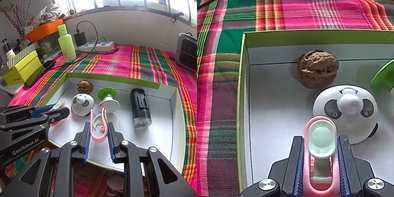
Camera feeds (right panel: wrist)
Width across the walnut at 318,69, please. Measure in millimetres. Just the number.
30

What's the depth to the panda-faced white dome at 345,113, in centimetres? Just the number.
13.7

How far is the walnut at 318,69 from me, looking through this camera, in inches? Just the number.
6.0

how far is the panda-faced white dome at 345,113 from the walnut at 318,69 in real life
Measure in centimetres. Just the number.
3.8

